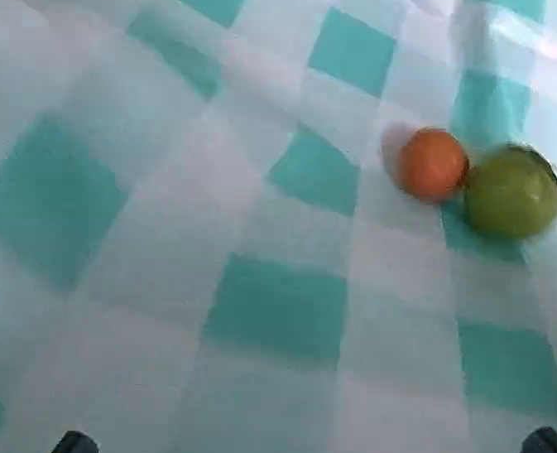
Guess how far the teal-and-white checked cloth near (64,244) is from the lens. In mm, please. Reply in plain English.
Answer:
The range from the camera to the teal-and-white checked cloth near (64,244) is 202 mm.
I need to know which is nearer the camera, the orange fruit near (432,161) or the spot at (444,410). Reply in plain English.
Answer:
The nearer to the camera, of the orange fruit near (432,161) and the spot at (444,410), is the spot at (444,410).
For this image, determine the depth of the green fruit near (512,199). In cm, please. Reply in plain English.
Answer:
The distance from the camera to the green fruit near (512,199) is 28.5 cm.
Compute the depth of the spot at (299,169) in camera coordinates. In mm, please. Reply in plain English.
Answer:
Looking through the camera, the spot at (299,169) is about 294 mm away.
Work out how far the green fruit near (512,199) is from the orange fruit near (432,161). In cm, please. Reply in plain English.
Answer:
In the real scene, the green fruit near (512,199) and the orange fruit near (432,161) are separated by 5.4 cm, point to point.
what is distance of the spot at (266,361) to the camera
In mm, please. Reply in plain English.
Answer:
The range from the camera to the spot at (266,361) is 192 mm.
